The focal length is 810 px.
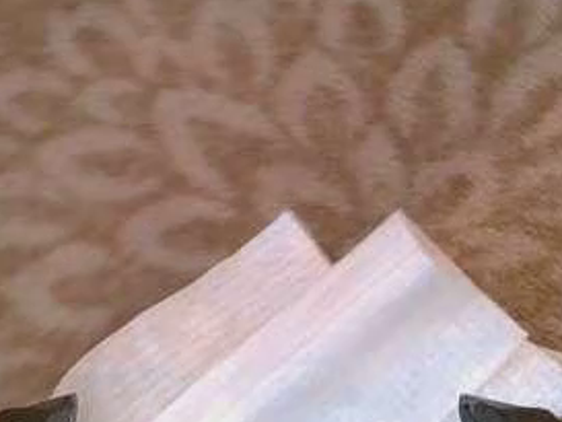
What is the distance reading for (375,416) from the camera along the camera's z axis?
0.27m

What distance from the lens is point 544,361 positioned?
268 millimetres

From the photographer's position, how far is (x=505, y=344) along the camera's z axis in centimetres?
27.2

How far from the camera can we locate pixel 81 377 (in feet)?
0.99
